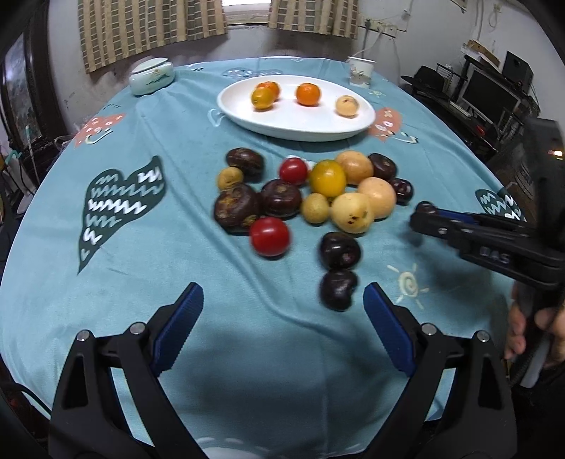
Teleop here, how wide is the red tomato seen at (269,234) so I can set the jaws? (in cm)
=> Somewhere near 3.1 centimeters.
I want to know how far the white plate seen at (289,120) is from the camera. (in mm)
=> Somewhere near 307 millimeters.
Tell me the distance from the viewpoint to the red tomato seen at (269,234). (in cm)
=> Estimated at 16.3 centimeters.
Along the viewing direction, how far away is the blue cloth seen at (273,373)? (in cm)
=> Close to 11.9 centimeters.
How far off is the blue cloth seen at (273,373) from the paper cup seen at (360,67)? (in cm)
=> Estimated: 60.4 centimeters.
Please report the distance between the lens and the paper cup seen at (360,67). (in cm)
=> Estimated at 41.2 centimeters.
